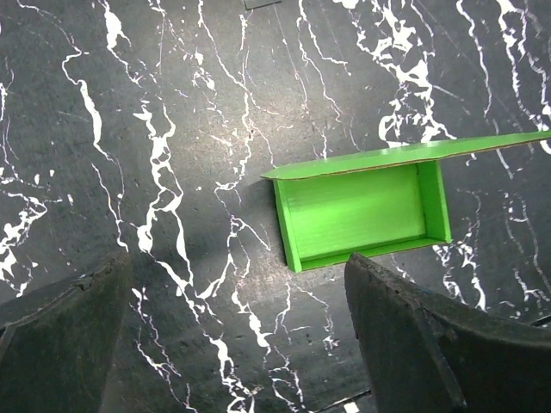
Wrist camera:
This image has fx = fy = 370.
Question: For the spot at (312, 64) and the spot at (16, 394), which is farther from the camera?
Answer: The spot at (312, 64)

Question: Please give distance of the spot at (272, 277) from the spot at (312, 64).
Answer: 17.4 centimetres

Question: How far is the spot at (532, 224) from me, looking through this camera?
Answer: 34.7 centimetres

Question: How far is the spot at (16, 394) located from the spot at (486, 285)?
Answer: 36.1 centimetres

